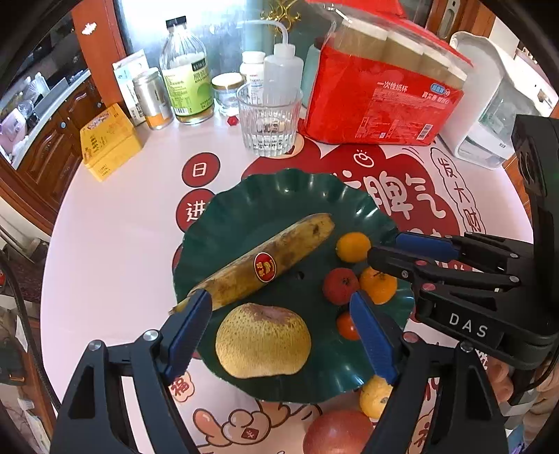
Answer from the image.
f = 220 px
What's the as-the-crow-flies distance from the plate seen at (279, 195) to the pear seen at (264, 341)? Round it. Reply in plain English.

It's about 16 centimetres.

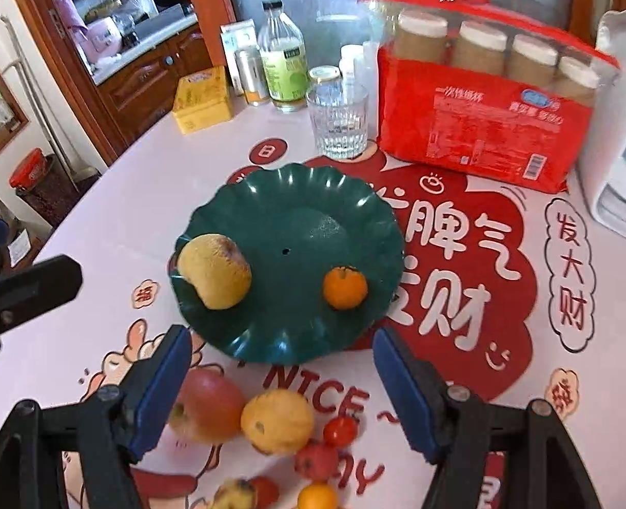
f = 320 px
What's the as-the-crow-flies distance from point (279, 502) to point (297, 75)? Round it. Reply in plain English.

It's about 55 centimetres.

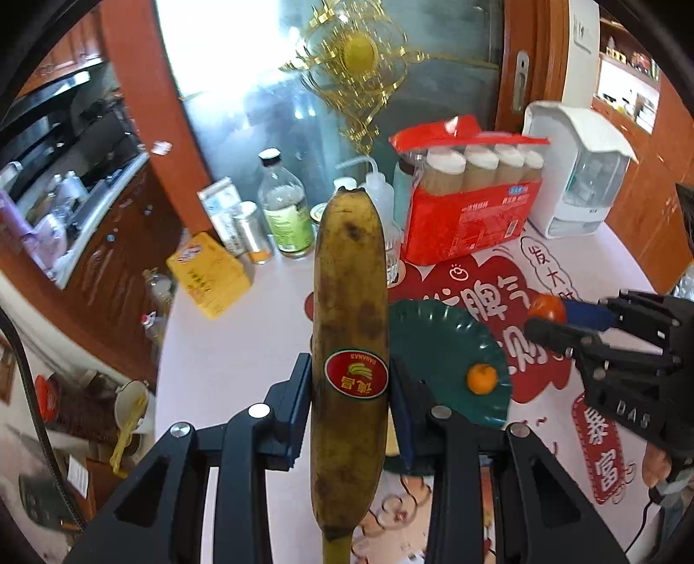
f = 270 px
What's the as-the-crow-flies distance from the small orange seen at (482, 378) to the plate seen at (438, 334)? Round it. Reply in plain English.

It's about 9 centimetres.

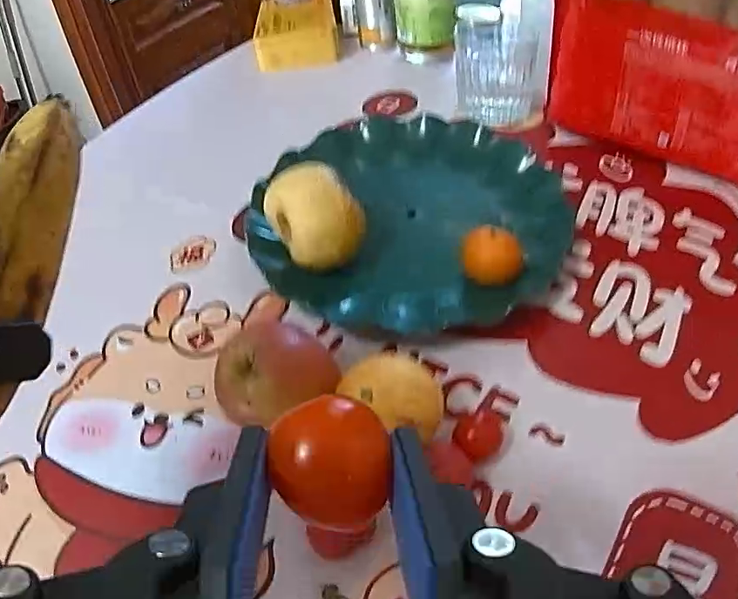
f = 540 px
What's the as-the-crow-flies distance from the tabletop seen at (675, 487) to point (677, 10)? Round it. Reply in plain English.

It's about 35 centimetres.

